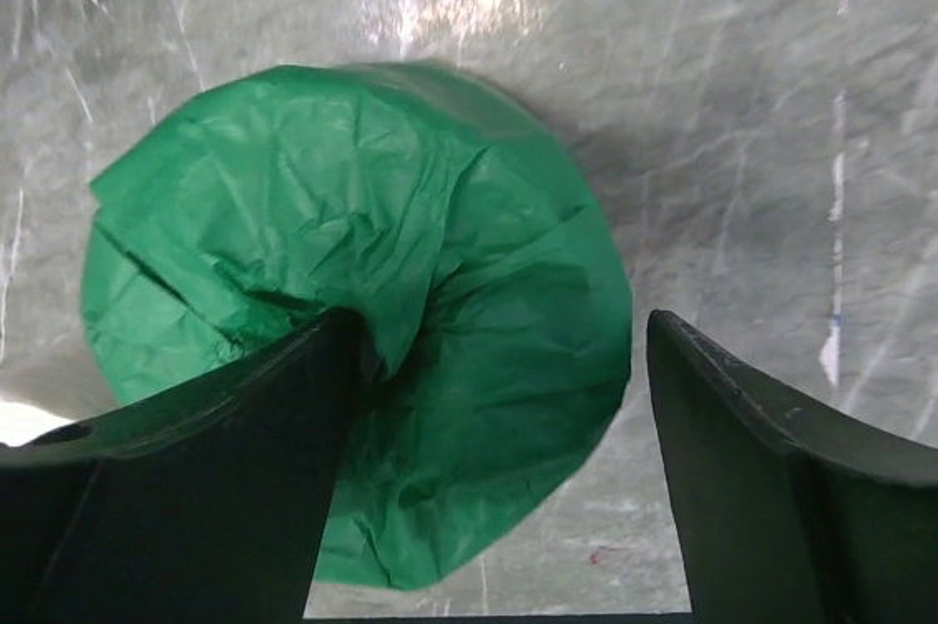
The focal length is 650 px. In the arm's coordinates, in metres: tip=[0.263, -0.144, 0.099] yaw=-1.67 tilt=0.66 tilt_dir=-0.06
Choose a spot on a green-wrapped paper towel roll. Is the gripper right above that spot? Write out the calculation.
Green-wrapped paper towel roll: pixel (395, 193)
Where the gripper would land: (503, 320)
Offset right in the picture ≈ -0.017 m
Offset up in the picture ≈ 0.032 m
Picture right, in the arm's axes = (cos(yaw), sin(yaw)) = (cos(-1.67), sin(-1.67)) = (-0.099, -0.995)
Picture up, in the arm's axes = (-sin(yaw), cos(yaw)) = (0.995, -0.099)
Move = offset right × picture right + offset up × picture up = -0.017 × (-0.099, -0.995) + 0.032 × (0.995, -0.099) = (0.034, 0.014) m
New position = tip + move = (0.263, -0.144) + (0.034, 0.014) = (0.297, -0.130) m
Length of the move = √(0.034² + 0.014²) = 0.037 m
Lined up (within 0.02 m)? 0.037 ≥ 0.02, so no
